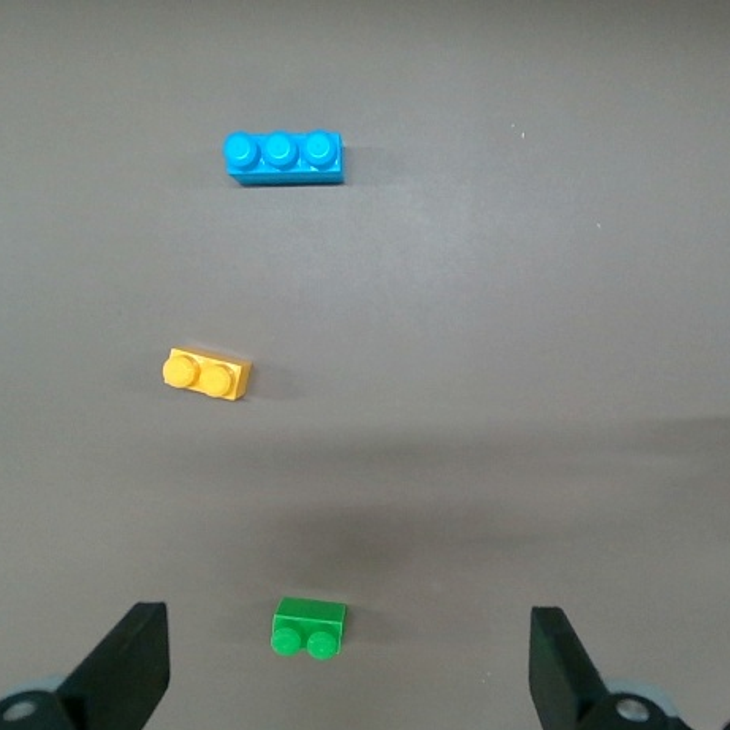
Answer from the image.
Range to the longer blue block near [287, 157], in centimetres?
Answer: 49.0
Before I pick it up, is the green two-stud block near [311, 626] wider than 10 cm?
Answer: no
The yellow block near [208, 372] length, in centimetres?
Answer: 7.0
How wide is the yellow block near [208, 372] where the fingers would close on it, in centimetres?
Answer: 3.5
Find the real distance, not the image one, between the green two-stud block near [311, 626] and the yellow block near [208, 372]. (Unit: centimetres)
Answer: 24.2
